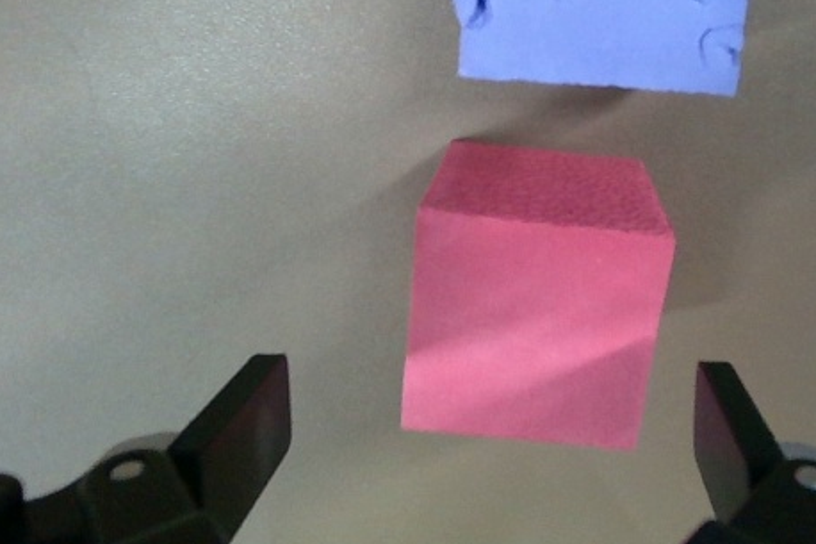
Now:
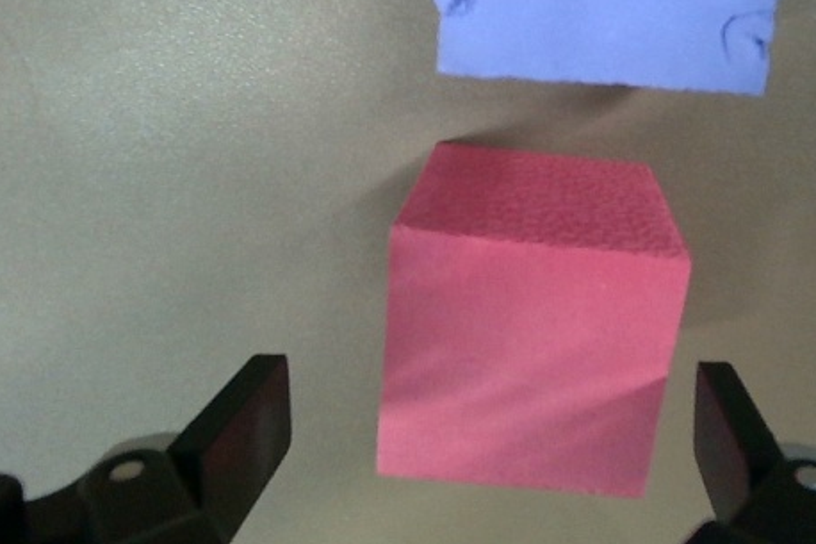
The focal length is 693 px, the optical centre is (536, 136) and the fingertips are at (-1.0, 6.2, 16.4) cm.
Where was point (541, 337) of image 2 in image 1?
[545, 304]
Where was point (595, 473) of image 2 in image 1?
[591, 426]
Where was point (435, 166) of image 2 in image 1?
[452, 160]
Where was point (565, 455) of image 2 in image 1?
[565, 410]
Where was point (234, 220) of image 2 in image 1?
[269, 209]
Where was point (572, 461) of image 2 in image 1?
[571, 414]
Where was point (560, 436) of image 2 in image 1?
[561, 392]
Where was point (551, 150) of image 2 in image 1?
[554, 147]
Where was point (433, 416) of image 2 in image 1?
[452, 375]
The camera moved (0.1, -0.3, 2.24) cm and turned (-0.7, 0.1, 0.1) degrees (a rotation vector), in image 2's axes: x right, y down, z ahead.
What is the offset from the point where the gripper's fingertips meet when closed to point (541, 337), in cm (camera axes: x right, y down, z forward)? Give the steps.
Same point in image 1: (545, 304)
Lens distortion: small
Without the rotation = (545, 304) rotated by (0.7, -0.1, -0.1) degrees = (544, 295)
Disparity in y = 295 - 337 = -42 px
Pixels from centre = 295 - 136 = 159 px
Depth = (focal length * move down - pixels from centre * move ahead) / disparity = (693 * (-0.3) - 159 * 2.24) / (-42) = (-207.9 - 356.16) / (-42) = -564.06 / (-42) = 13.4 cm
Right of the camera = (x - centre x) * depth / focal length = (541 - 536) * 13.4 / 693 = 0.1 cm
Down from the camera = (y - centre y) * depth / focal length = (337 - 136) * 13.4 / 693 = 3.9 cm
From the fingertips = (right, down, depth) - fingertips = (0.1, 3.9, 13.4) - (-1.0, 6.2, 16.4) = (1.1, -2.3, -3.0) cm
Between the fingers? no
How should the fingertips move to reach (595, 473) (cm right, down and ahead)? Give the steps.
Same point in image 1: (591, 426)
Lens distortion: small
Without the rotation = (591, 426) rotated by (0.7, -0.1, -0.1) degrees = (590, 416)
Disparity in y = 416 - 473 = -57 px
Pixels from centre = 416 - 136 = 280 px
Depth = (focal length * move down - pixels from centre * move ahead) / disparity = (693 * (-0.3) - 280 * 2.24) / (-57) = (-207.9 - 627.2) / (-57) = -835.1 / (-57) = 14.7 cm
Right of the camera = (x - centre x) * depth / focal length = (595 - 536) * 14.7 / 693 = 1.3 cm
Down from the camera = (y - centre y) * depth / focal length = (473 - 136) * 14.7 / 693 = 7.1 cm
From the fingertips = (right, down, depth) - fingertips = (1.3, 7.1, 14.7) - (-1.0, 6.2, 16.4) = (2.3, 0.9, -1.7) cm
Between the fingers? maybe
